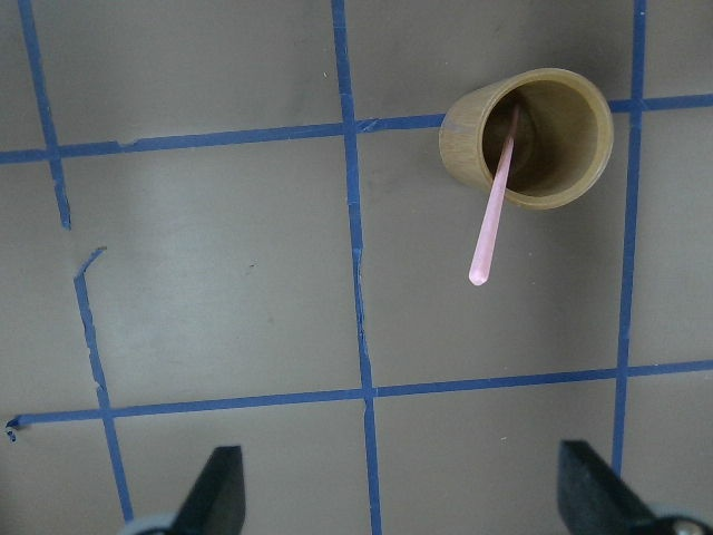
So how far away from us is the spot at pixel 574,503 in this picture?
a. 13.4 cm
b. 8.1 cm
a. 13.4 cm

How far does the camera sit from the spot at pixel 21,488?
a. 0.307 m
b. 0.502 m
b. 0.502 m

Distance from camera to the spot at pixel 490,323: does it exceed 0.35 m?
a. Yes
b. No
a. Yes

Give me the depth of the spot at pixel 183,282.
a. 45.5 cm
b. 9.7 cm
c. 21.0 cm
a. 45.5 cm

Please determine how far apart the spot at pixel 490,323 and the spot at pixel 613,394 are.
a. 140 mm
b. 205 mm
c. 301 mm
a. 140 mm

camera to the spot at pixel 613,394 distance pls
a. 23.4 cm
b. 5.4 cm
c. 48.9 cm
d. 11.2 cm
c. 48.9 cm

